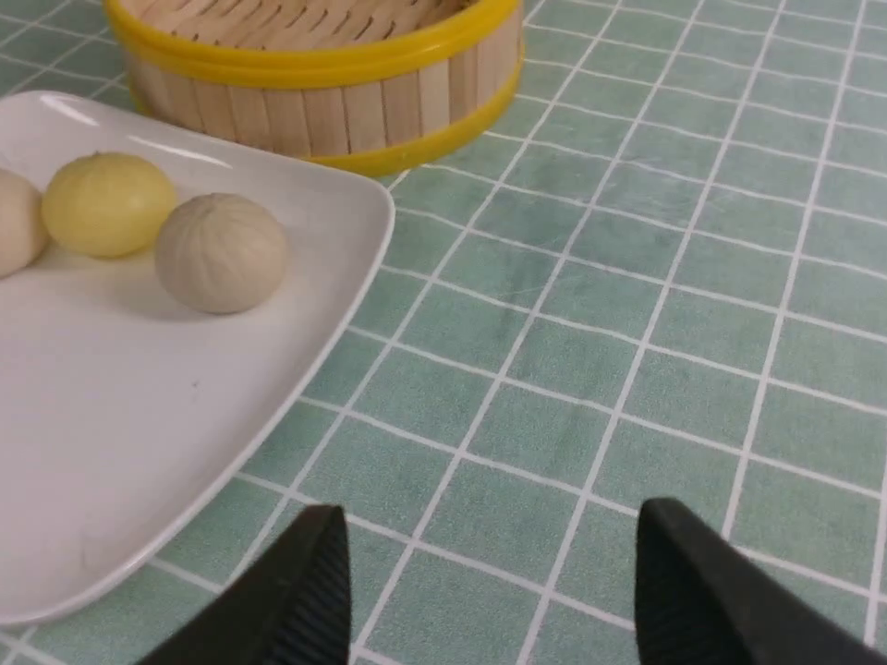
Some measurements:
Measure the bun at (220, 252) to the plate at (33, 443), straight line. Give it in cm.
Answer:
Roughly 9.7 cm.
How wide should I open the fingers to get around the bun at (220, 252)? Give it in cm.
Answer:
Around 5.1 cm across.
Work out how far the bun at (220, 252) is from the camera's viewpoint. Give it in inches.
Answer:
Its depth is about 12.7 in.
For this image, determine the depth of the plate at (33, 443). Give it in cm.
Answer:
The camera is 30.6 cm from the plate at (33, 443).
